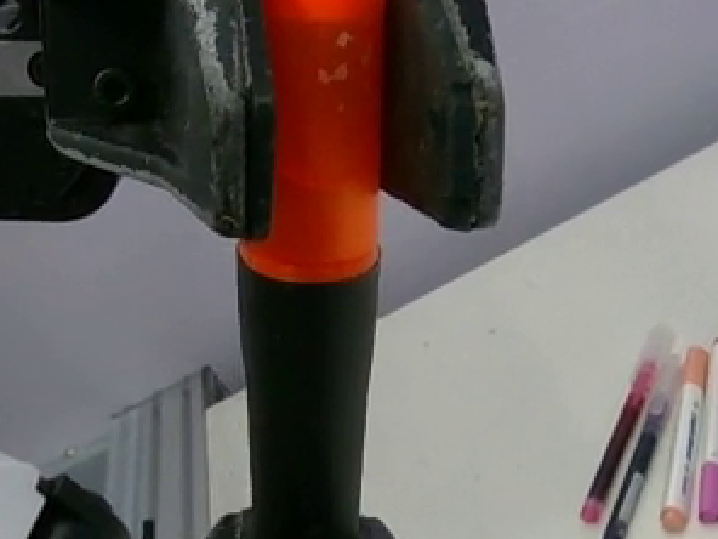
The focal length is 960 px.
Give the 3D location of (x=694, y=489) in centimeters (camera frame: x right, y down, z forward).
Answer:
(17.1, 11.2, 48.3)

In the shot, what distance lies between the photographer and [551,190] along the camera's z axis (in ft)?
2.493

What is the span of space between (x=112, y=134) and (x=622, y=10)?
0.628 metres

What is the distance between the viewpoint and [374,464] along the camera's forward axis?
2.013 ft

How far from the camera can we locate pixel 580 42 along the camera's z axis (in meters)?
0.705

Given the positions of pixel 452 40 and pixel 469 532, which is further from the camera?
pixel 469 532

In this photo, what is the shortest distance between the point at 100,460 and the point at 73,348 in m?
0.094

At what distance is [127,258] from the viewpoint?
735mm

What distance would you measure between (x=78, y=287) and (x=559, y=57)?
15.67 inches

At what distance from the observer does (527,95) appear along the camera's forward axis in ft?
2.358

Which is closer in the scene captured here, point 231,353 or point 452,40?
point 452,40

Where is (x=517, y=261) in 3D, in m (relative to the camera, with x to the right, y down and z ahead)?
(0.116, -0.005, 0.712)

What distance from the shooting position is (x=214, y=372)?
797 mm

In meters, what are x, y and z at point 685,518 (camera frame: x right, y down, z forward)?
(0.161, 0.123, 0.468)

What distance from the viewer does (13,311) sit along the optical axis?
0.742 meters

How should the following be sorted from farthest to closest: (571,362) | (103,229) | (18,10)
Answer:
(103,229), (571,362), (18,10)

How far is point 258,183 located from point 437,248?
26.84 inches

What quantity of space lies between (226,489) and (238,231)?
609 millimetres

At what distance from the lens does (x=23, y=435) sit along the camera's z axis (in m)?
0.804

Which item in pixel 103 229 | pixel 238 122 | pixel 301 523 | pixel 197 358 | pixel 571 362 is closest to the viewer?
pixel 238 122

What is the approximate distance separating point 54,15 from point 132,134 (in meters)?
0.025

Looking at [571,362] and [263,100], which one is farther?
[571,362]

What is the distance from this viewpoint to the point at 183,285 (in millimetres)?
755
